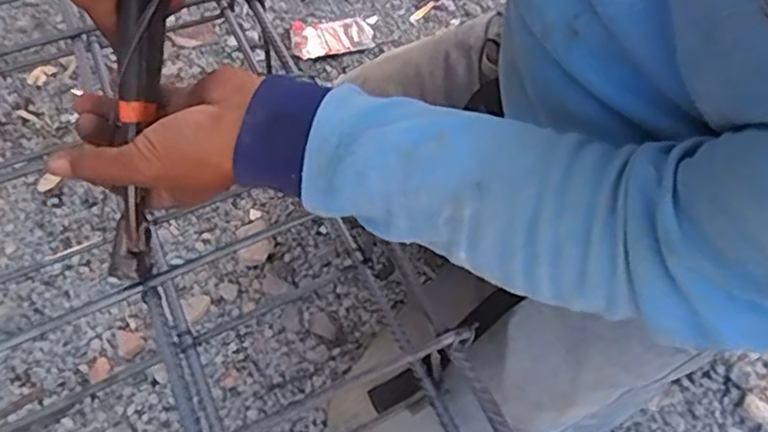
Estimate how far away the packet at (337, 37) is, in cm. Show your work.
Edges: (290, 42), (374, 36)
Real size ≈ 12.9 cm
Apparent size = √((374 − 290)² + (42 − 36)²) = 84 px
Focal length ≈ 650 px
Depth = focal length × real size ÷ apparent size = 650 × 12.9 ÷ 84 = 99.8 cm
